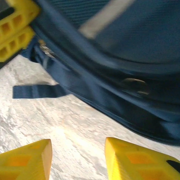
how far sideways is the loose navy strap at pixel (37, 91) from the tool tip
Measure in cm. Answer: Maybe 7.3 centimeters left.
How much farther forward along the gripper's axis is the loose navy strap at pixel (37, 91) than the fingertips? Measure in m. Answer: About 0.167 meters, forward only.
